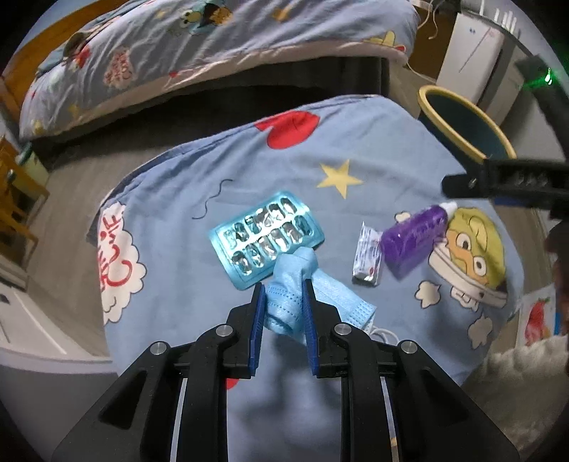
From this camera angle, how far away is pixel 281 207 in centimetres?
21.8

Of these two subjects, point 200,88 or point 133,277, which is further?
point 200,88

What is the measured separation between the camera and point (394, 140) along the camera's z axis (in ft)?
0.871

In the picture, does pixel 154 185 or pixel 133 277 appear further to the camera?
pixel 154 185

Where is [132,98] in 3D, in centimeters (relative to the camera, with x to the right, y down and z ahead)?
(-49.4, -44.5, 47.9)

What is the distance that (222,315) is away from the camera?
0.178m

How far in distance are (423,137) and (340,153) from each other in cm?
15.9

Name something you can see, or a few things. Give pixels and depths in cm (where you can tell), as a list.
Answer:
- blue blister pack [265, 238]: 20.3 cm
- blue cartoon-print cover [356, 149]: 25.8 cm
- purple spray bottle [413, 238]: 17.2 cm
- bed [213, 46]
- silver foil wrapper [368, 256]: 19.3 cm
- crumpled light-blue face mask [290, 277]: 12.0 cm

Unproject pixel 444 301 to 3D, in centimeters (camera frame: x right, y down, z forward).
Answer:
(16.3, 6.8, 17.2)

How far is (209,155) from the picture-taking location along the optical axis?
0.249 meters

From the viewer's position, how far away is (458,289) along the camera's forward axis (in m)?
0.176

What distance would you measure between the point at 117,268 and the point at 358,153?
0.315 meters

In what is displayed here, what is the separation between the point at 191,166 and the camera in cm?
24.6

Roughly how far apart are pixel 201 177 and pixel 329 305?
0.215m

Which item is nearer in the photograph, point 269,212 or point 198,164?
point 269,212

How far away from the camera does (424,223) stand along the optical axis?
17.7 centimetres

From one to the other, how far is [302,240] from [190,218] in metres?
0.122

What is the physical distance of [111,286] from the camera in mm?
176
